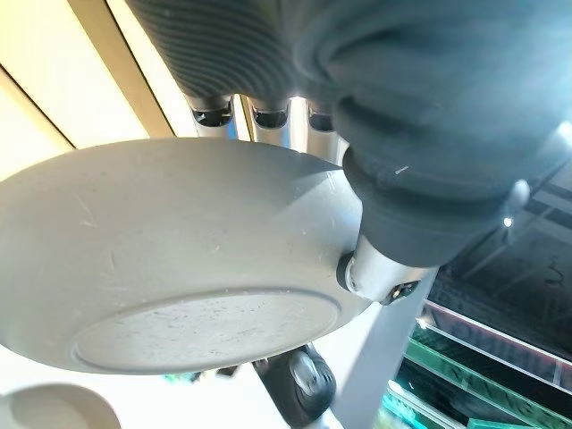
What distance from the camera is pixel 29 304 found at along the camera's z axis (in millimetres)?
87

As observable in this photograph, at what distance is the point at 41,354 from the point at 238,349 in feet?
0.33

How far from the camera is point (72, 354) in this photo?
0.380 ft

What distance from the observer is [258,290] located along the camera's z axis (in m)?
0.10

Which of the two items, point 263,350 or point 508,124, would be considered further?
point 263,350

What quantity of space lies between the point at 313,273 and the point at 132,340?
8.5cm

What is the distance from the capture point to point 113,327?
0.10 m

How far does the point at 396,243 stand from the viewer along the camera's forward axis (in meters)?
0.07

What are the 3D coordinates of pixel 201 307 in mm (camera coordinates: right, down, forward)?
(-33, 28, 101)

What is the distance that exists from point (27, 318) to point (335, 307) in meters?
0.12

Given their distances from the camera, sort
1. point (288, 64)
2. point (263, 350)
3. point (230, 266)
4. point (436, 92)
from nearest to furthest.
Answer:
point (436, 92), point (288, 64), point (230, 266), point (263, 350)

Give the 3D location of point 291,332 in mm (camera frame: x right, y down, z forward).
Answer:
(0, 60, 165)

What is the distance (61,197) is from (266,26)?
6.7 cm

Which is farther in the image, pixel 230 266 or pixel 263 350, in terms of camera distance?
pixel 263 350

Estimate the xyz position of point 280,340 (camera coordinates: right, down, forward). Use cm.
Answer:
(-0.8, 7.1, 18.1)

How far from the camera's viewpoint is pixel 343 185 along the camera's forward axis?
9.1cm

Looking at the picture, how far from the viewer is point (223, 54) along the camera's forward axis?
0.213 feet

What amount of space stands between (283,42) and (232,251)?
5.6cm

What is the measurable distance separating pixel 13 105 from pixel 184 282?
2.048 ft

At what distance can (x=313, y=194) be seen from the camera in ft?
0.29

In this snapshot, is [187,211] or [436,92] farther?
[187,211]

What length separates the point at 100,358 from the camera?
133 mm

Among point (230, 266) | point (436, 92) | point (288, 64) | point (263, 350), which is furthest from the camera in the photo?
point (263, 350)
